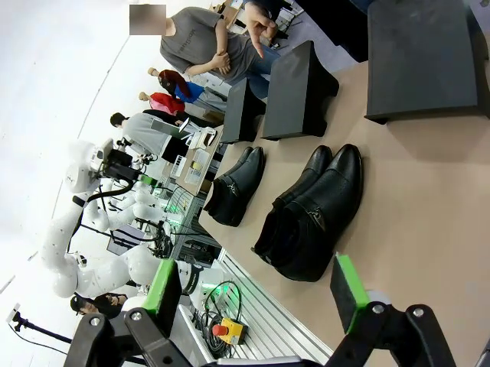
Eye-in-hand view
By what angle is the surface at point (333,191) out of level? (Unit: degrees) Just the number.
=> 42
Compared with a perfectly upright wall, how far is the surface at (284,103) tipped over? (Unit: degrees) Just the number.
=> 75
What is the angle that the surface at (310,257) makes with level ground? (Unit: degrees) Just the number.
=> 85
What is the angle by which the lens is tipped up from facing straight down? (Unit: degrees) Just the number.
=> 67
